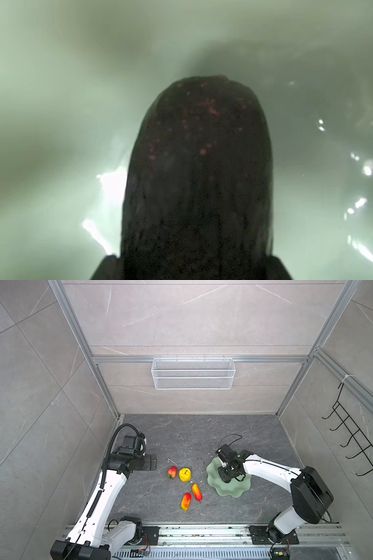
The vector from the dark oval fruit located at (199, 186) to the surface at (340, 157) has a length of 7 cm.
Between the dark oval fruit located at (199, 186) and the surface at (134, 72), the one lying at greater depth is the surface at (134, 72).
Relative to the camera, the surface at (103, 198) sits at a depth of 13 cm.
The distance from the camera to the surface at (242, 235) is 8 cm.
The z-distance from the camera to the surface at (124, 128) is 12 cm.
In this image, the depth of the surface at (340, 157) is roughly 12 cm.
